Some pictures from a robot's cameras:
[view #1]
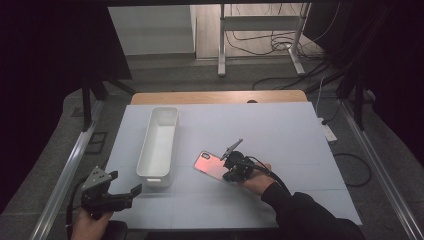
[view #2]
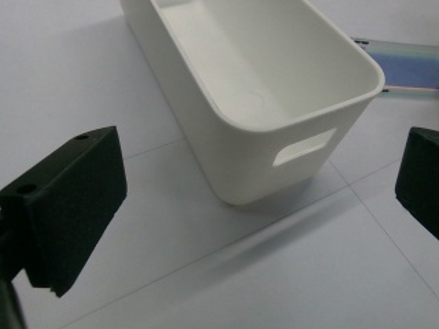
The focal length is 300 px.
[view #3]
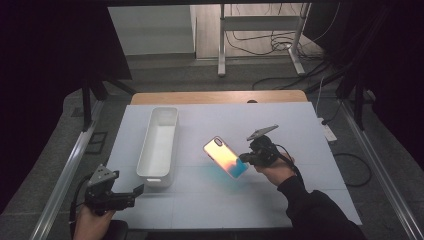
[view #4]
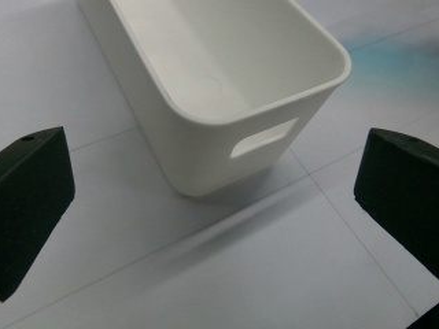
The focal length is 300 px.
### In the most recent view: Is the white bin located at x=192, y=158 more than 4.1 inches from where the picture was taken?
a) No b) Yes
b

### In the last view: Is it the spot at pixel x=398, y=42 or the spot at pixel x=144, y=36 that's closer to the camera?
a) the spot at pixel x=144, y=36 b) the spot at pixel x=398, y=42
a

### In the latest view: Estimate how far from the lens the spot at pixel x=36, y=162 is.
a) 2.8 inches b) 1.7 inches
a

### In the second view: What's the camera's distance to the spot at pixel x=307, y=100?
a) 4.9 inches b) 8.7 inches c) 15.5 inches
b

